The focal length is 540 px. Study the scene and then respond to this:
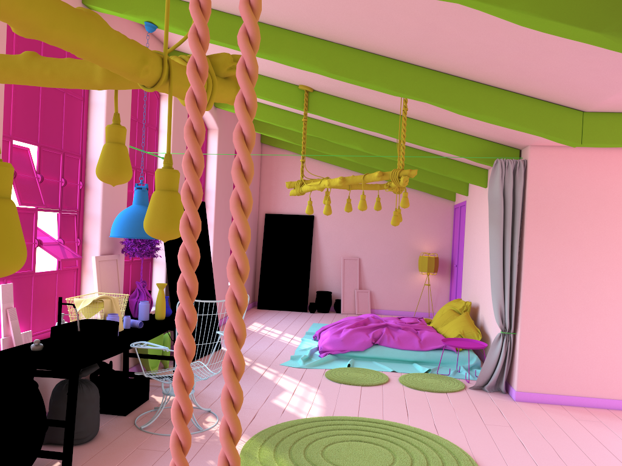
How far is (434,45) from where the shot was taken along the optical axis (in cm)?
406

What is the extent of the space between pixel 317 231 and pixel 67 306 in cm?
763

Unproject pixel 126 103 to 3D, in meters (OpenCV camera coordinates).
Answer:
(-2.04, -1.50, 5.95)

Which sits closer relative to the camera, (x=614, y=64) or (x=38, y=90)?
(x=614, y=64)

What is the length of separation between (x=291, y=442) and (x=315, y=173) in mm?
8627

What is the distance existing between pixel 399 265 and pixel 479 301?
12.3ft

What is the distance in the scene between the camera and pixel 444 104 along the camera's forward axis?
4594 millimetres

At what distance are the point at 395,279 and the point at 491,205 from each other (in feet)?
20.0

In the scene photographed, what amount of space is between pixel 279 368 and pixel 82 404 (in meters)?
3.12

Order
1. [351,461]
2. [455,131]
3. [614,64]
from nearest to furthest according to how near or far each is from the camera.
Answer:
[614,64], [351,461], [455,131]

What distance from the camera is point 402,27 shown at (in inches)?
154

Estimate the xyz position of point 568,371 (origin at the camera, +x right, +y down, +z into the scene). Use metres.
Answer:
(2.92, 1.49, 6.10)

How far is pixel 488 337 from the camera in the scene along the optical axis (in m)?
7.84

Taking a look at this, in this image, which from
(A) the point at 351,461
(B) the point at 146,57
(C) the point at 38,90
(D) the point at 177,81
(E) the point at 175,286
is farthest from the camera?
(E) the point at 175,286

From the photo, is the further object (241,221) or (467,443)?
(467,443)

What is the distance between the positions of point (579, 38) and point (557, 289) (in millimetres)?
4077

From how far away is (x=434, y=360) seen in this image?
7676 millimetres

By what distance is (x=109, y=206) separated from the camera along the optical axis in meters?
5.69

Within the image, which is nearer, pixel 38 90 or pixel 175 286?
pixel 38 90

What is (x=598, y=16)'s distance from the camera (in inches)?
99.5

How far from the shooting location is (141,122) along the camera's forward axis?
6832 mm

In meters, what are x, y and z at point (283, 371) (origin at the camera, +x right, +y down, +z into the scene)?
(-0.36, 1.71, 6.96)

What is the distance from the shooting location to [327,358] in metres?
7.58
